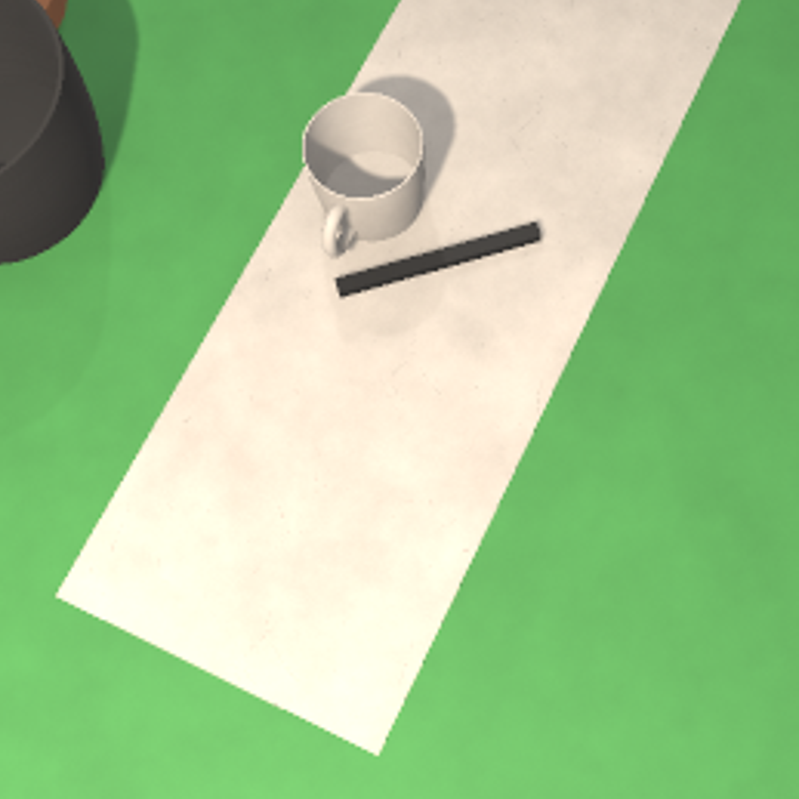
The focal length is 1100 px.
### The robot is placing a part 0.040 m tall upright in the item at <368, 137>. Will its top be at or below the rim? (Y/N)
Y.

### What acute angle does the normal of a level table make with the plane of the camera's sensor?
71°.

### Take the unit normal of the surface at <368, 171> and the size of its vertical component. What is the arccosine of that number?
1°.

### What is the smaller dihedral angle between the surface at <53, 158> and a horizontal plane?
88°.

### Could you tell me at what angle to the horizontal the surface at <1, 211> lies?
87°.

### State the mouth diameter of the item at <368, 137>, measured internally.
0.082 m.

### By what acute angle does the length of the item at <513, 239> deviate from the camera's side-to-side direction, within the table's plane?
16°.

